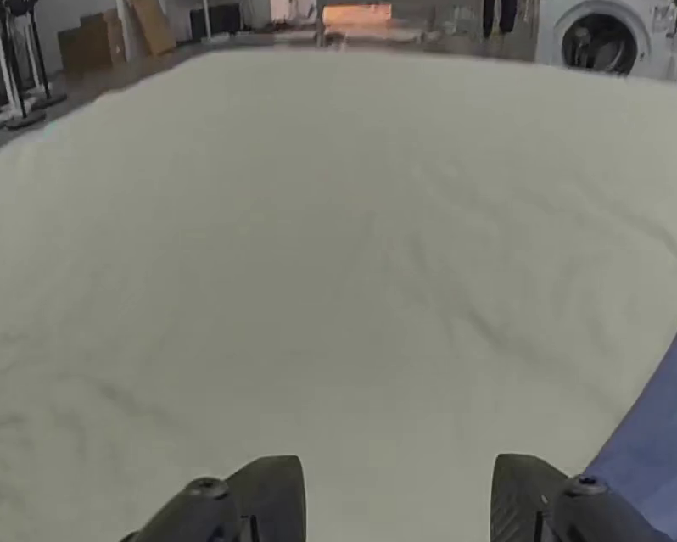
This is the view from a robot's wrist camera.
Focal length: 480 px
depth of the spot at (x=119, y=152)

55.9 centimeters

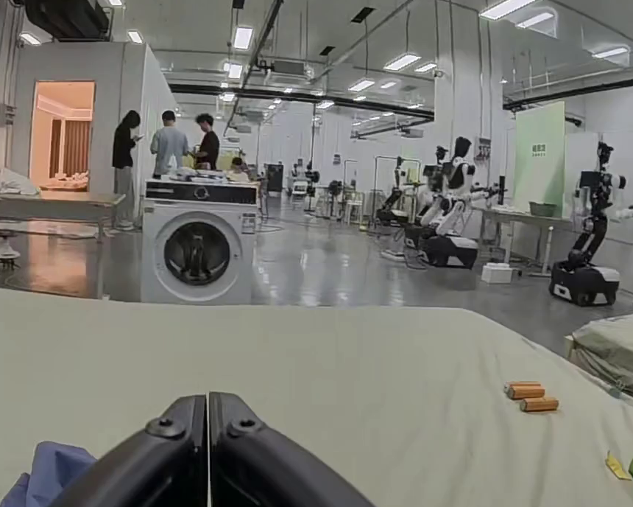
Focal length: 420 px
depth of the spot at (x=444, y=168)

525.5 centimeters

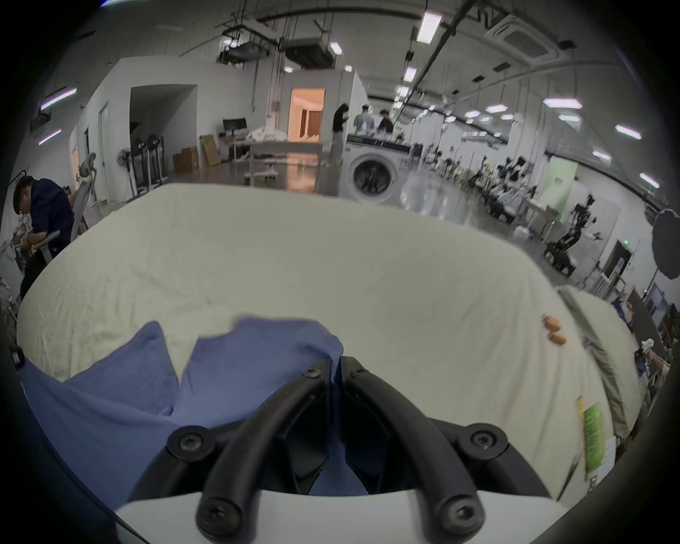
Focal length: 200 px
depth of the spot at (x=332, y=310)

32.1 centimeters

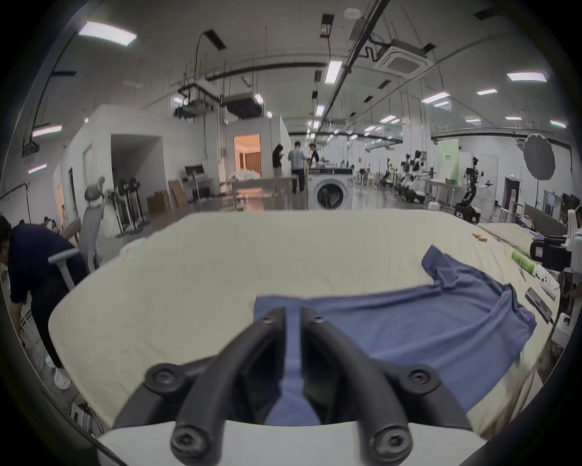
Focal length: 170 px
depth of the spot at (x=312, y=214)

98.6 centimeters

